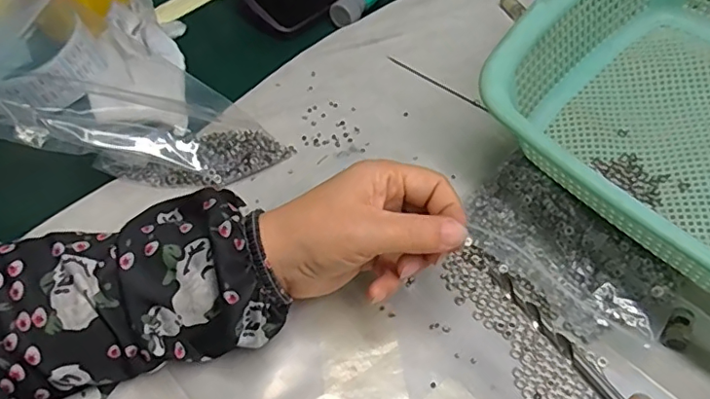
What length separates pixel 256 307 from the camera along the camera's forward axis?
287mm

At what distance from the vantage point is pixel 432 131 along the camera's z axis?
421 millimetres

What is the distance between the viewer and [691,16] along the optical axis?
0.40 meters

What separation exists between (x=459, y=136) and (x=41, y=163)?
1.071 ft

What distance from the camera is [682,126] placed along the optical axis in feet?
1.22

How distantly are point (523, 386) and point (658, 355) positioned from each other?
8.0 centimetres

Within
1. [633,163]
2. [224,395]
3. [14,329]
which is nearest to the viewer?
[14,329]

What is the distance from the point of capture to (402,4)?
19.69 inches

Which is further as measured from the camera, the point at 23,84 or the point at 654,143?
the point at 23,84

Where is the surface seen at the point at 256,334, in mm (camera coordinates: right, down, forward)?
(-52, 71, 290)

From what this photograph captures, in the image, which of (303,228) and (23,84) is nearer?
(303,228)

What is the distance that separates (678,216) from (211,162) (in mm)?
312

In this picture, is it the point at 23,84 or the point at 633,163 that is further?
the point at 23,84

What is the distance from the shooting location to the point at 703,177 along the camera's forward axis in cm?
35.0

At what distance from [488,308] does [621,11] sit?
9.67 inches

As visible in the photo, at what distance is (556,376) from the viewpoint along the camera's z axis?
30.0 centimetres

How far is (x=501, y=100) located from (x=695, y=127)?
0.16 metres

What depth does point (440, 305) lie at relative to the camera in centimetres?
33.1

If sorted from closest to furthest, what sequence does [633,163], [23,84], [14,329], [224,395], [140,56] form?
[14,329]
[224,395]
[633,163]
[23,84]
[140,56]

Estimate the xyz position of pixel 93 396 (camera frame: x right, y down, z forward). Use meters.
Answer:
(-0.139, 0.105, 0.294)

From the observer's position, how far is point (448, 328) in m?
0.32

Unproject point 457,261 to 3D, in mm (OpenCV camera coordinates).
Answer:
(65, 39, 345)

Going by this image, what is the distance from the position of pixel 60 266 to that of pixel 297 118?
20.8cm
